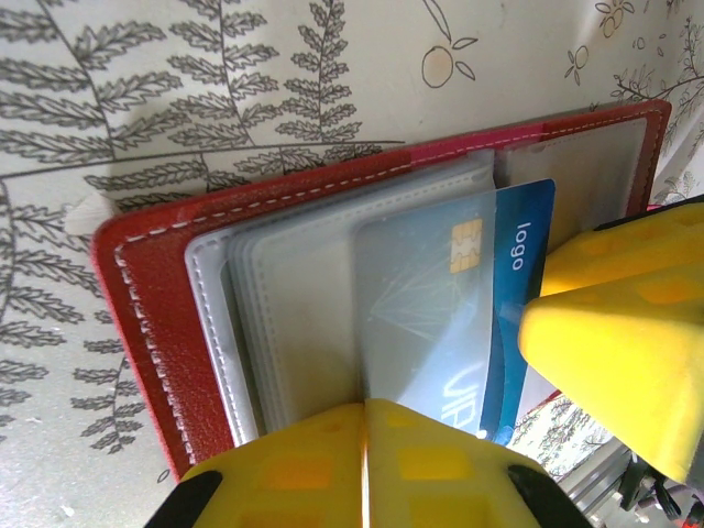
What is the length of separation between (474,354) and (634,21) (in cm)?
10.4

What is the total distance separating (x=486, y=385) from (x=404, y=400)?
0.030 meters

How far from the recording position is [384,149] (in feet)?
0.281

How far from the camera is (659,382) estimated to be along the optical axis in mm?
80

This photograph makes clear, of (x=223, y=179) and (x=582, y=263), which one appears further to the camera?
(x=582, y=263)

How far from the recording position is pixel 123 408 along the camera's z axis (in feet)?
0.241

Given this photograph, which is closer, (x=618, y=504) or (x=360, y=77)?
(x=360, y=77)

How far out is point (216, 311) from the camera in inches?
2.71

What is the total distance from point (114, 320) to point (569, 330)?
8.8cm

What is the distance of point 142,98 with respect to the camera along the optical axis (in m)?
0.059

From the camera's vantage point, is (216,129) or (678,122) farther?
(678,122)

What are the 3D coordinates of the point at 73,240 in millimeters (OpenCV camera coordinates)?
(-40, -3, 60)

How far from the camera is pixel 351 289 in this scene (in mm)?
79

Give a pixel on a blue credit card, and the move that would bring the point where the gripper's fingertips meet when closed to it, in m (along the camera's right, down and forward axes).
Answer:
(524,259), offset (0.039, -0.036, 0.010)

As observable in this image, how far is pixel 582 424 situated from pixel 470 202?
19.2 centimetres

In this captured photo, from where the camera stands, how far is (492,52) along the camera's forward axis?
0.093m

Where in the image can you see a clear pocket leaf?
[314, 330]

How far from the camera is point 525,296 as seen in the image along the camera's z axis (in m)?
0.110

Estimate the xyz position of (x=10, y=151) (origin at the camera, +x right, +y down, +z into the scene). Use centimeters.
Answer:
(-4.3, -1.4, 5.3)
